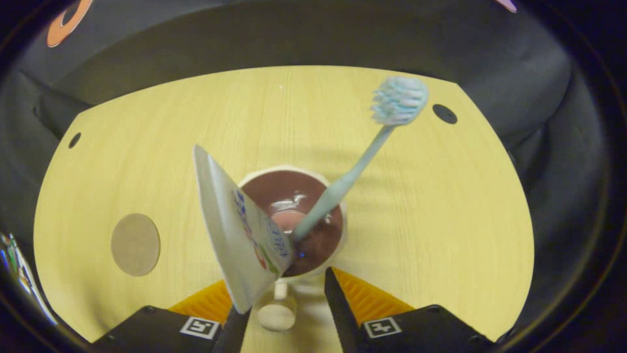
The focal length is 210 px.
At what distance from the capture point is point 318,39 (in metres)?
0.309

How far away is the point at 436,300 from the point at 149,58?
631 millimetres

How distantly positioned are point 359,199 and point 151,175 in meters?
0.260

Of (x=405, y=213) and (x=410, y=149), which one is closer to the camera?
(x=405, y=213)

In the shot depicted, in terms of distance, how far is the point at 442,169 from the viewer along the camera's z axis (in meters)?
0.258

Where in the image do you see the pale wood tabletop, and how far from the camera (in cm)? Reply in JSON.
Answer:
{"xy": [427, 220], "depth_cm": 21.9}

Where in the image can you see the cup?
(292, 226)

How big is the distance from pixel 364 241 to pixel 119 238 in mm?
293

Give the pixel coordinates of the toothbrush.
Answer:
(360,164)

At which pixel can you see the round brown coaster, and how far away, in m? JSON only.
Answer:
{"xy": [135, 244], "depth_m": 0.172}

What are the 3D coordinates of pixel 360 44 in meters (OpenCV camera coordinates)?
(0.093, -0.275, 0.318)

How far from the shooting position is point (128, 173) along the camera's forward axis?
0.718ft

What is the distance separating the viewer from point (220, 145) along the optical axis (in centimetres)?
25.0

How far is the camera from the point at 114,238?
0.554ft

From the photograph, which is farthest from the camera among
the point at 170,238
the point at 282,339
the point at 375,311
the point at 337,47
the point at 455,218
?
the point at 337,47

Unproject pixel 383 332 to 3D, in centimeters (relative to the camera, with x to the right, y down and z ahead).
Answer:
(3.0, 6.7, 5.9)

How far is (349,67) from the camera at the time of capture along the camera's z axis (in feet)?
1.210

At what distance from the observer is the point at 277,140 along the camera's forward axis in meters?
0.261

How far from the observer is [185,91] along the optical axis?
0.311 meters

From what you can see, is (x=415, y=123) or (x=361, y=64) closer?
(x=415, y=123)

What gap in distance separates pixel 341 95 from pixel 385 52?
0.160 m
